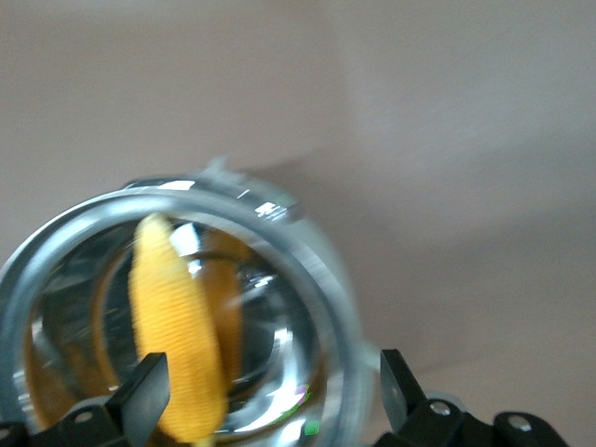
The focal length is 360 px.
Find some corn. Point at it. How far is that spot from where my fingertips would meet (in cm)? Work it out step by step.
Where the fingertips would meet: pixel (276, 356), depth: about 16.4 cm
Corn: pixel (172, 323), depth: about 20.7 cm
Ahead = object depth - fingertip depth = 20.7 - 16.4 = 4.3 cm
Right of the fingertips: about -6.3 cm
Down from the fingertips: about -0.3 cm
Straight-line distance = sqrt(ahead^2 + right^2 + down^2) = sqrt(4.3^2 + (-6.3)^2 + (-0.3)^2) = 7.6 cm
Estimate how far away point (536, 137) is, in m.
0.316
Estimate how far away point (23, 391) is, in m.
0.233
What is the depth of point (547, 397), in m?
0.335
